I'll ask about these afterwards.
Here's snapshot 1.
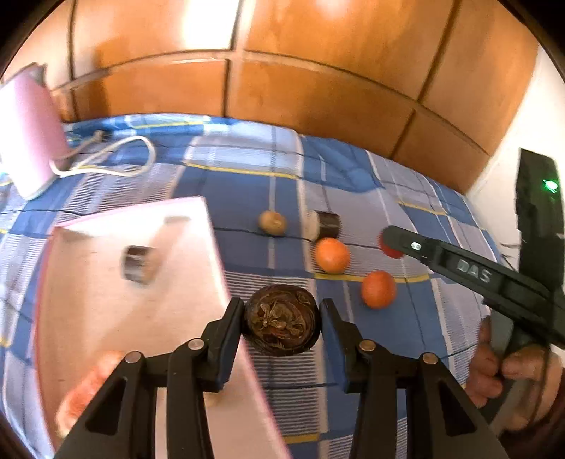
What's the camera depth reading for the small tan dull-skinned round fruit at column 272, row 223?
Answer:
Estimated at 228 millimetres.
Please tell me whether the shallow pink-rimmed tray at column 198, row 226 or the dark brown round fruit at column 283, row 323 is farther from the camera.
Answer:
I think the shallow pink-rimmed tray.
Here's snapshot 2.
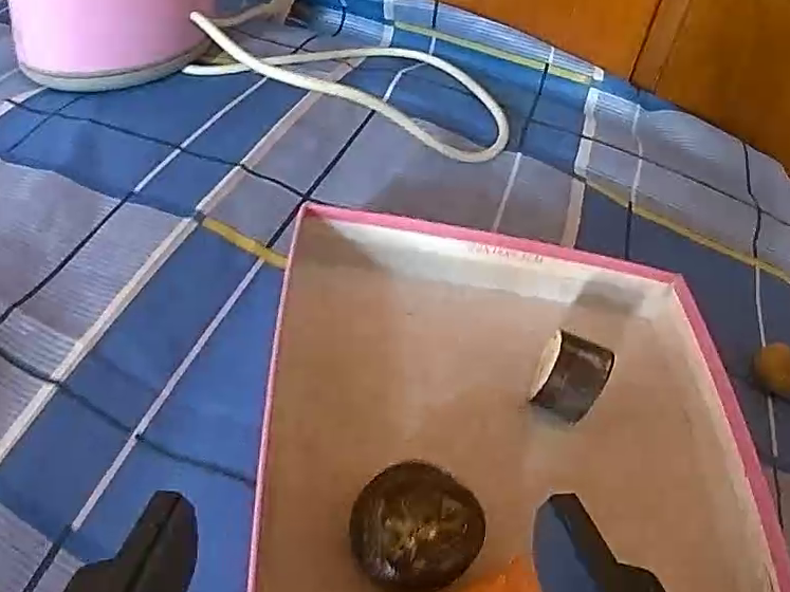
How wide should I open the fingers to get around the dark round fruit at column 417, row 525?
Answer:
40 millimetres wide.
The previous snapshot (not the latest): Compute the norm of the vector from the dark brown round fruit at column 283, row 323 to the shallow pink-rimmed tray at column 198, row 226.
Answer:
That's roughly 154 millimetres.
